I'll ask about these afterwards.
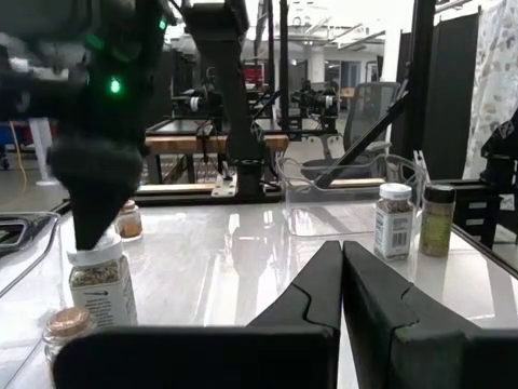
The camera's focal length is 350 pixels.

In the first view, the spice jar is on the right.
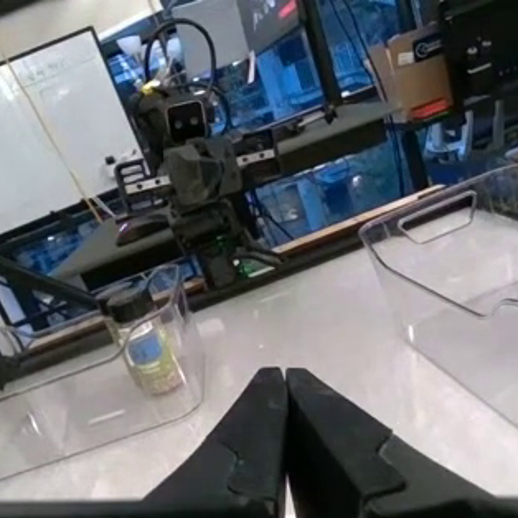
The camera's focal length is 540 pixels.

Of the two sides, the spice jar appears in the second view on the left.
